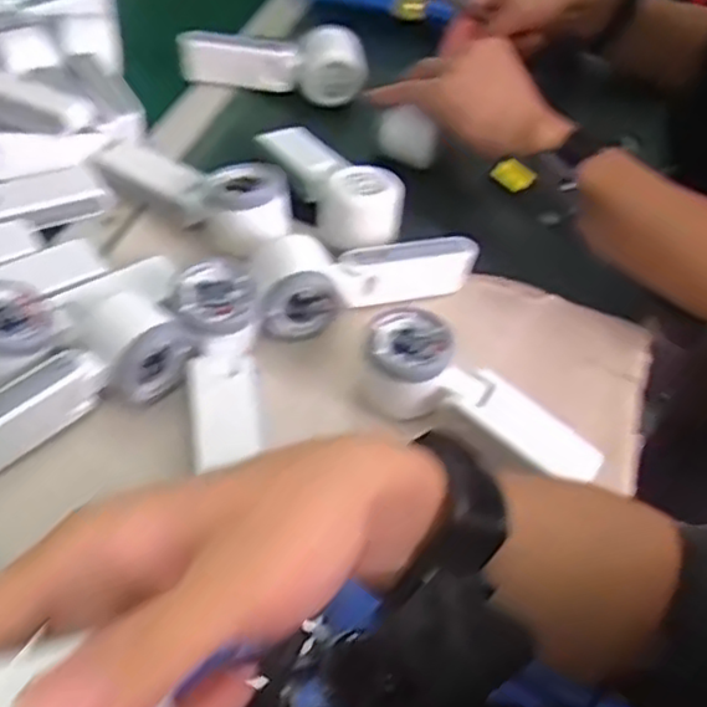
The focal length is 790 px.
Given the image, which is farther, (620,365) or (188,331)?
(620,365)

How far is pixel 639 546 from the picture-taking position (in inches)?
14.19

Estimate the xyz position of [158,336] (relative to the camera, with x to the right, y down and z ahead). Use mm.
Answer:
(-123, -11, 494)

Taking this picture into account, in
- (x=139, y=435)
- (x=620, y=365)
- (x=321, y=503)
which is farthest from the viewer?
(x=620, y=365)

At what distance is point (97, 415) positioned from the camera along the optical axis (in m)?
0.49

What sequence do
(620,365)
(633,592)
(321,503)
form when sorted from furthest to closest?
(620,365) > (633,592) > (321,503)

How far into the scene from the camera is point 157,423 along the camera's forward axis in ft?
1.60

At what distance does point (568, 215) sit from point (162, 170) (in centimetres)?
31.0

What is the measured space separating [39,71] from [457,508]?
58.6cm

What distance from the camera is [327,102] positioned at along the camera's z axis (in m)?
0.76

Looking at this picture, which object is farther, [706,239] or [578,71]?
[578,71]

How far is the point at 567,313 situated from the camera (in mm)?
616

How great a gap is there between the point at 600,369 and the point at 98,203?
401 mm

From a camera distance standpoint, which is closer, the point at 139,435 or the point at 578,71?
the point at 139,435

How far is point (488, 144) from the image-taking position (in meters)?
0.66

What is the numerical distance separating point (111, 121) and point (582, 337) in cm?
42.1

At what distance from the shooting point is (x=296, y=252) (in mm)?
565

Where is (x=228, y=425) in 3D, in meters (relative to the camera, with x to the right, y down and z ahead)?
(-0.076, 0.043, 0.472)

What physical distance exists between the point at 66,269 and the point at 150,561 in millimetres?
402

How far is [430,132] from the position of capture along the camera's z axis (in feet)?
2.22

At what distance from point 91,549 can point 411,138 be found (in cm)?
55.8

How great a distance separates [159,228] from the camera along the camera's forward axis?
0.63 meters

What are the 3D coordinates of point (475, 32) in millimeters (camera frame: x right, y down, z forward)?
(106, -281, 721)
